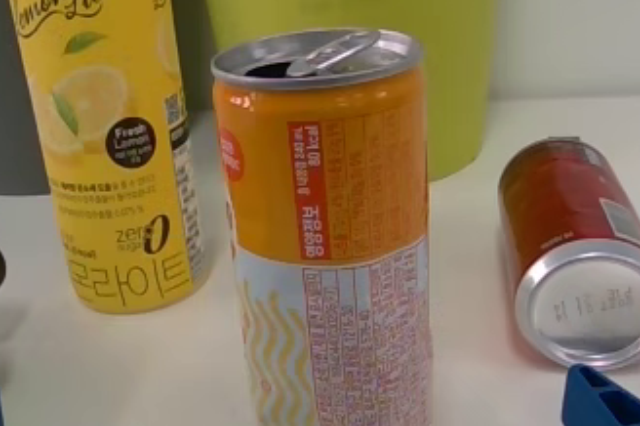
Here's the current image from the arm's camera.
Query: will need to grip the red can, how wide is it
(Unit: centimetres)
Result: roughly 4.9 centimeters
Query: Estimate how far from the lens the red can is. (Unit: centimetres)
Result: 25.3 centimeters, roughly.
